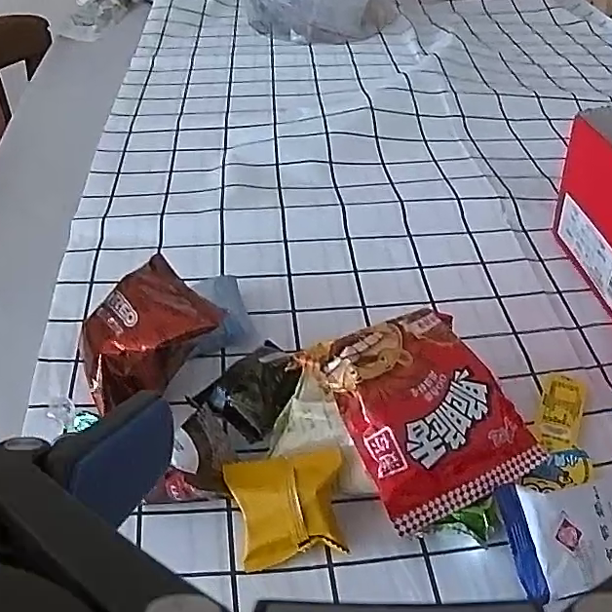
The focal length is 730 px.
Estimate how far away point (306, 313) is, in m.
0.488
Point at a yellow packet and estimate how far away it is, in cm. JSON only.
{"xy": [286, 507], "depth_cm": 32.7}
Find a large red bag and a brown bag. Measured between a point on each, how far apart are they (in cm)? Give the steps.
Large red bag: pixel (441, 419), depth ≈ 35.1 cm
Brown bag: pixel (144, 331), depth ≈ 37.1 cm
Difference in the image plane ≈ 16.2 cm
Depth difference = 37.1 - 35.1 = 2.0 cm
Straight-line distance = √(difference in the image plane² + depth difference²) = √(16.2² + 2.0²) = 16.3 cm
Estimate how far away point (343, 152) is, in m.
0.664
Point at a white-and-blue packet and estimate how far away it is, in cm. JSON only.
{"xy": [568, 536], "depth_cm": 32.5}
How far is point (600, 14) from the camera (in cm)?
105.4
